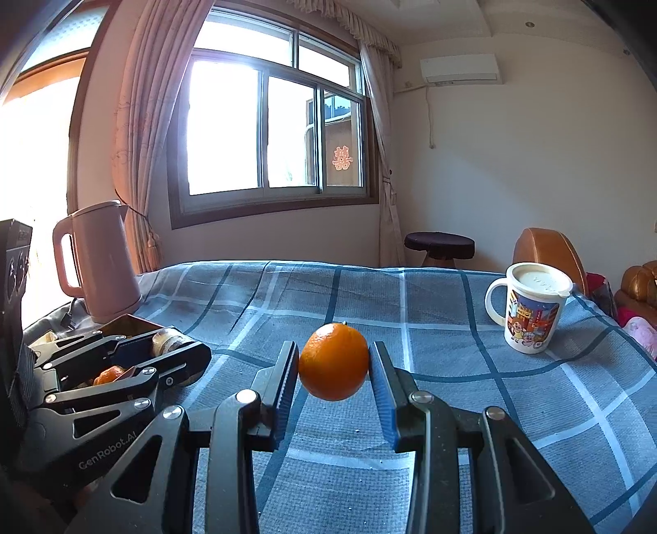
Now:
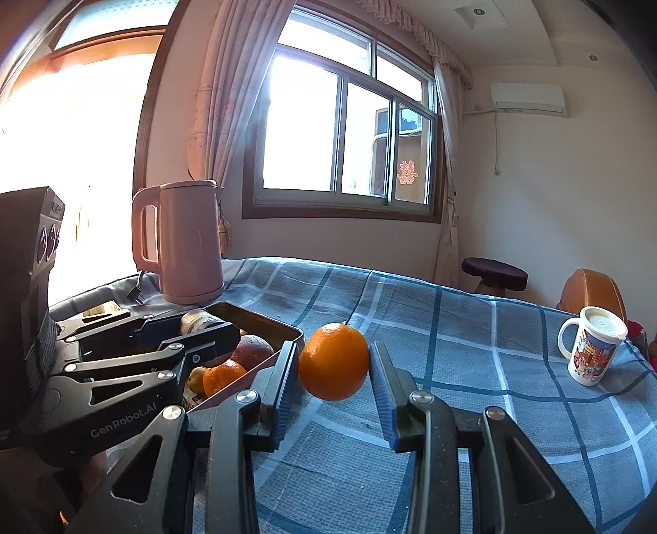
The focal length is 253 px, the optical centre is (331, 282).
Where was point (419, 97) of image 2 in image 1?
[346, 82]
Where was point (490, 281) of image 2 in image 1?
[436, 254]
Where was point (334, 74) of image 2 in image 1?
[254, 71]
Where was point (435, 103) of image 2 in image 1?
[363, 85]
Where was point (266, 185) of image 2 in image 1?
[192, 192]
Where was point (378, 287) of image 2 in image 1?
[273, 277]
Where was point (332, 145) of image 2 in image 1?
[256, 141]
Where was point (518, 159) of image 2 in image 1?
[453, 130]
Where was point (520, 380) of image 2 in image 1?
[435, 359]
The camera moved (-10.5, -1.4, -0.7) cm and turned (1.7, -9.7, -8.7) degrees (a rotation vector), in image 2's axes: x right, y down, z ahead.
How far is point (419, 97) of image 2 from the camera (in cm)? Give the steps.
In image 1: (346, 82)
Lens distortion: too large to triangulate
Depth by eye ~ 187.3 cm
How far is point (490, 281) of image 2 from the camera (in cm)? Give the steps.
In image 1: (436, 254)
Lens distortion: too large to triangulate
Depth by eye ~ 173.8 cm
